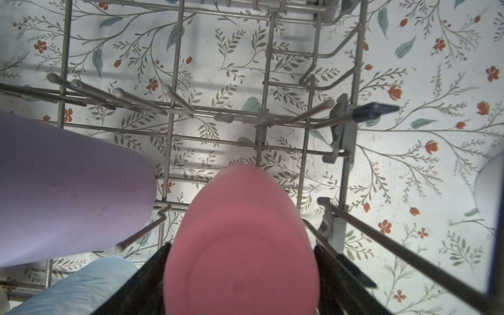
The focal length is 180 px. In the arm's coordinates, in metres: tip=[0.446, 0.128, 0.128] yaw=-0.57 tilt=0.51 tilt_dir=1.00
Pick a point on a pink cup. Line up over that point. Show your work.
Pink cup: at (243, 245)
Going straight down, the gripper lands at: (240, 254)
Gap right in the image ≈ 0.001 m
Gap up in the image ≈ 0.019 m
Image right, in the arm's axes = (cos(yaw), sin(yaw)) = (cos(-0.57), sin(-0.57)) = (0.842, -0.540)
Image up, in the arm's axes = (-sin(yaw), cos(yaw)) = (0.540, 0.842)
Move = gap right × image right + gap up × image up = 0.001 × (0.842, -0.540) + 0.019 × (0.540, 0.842) = (0.011, 0.015) m
Target = tip + move = (0.446, 0.128) + (0.011, 0.015) = (0.457, 0.143) m
Distance to move = √(0.011² + 0.015²) = 0.019 m
Already lined up (within 0.02 m)? 0.019 < 0.02, so yes
